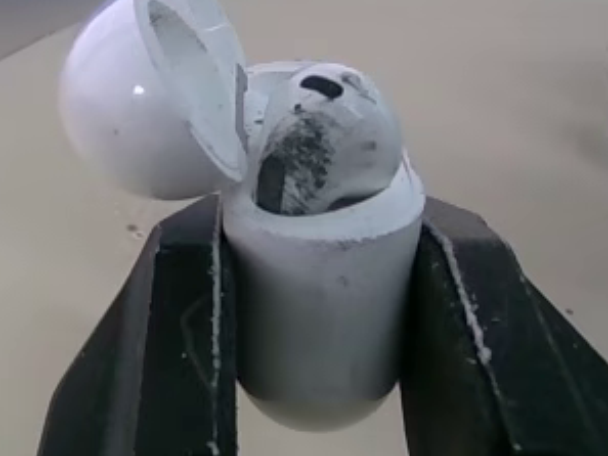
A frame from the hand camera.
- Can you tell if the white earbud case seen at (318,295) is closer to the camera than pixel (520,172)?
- yes
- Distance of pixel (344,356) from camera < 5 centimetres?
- no
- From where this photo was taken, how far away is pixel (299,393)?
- Roughly 8.2 centimetres from the viewpoint.
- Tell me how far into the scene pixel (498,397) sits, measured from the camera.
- Somewhere near 6.3 centimetres.
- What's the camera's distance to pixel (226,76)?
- 8.0 centimetres.
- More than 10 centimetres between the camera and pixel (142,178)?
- no
